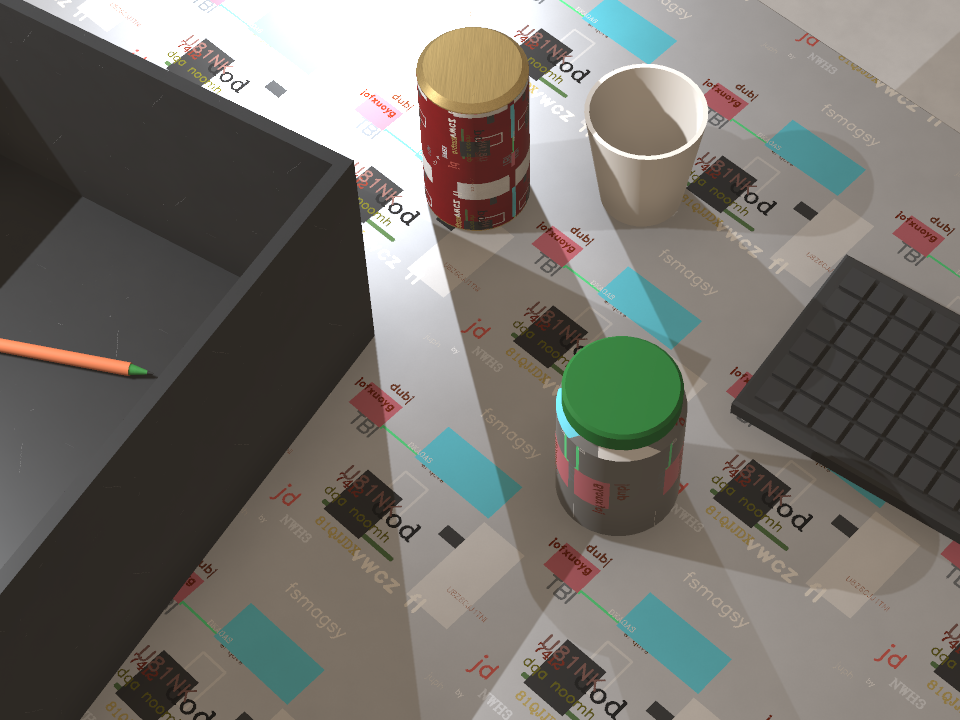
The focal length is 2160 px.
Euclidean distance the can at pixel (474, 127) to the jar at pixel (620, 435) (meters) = 0.23
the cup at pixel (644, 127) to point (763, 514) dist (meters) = 0.27
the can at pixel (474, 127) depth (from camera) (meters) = 1.25
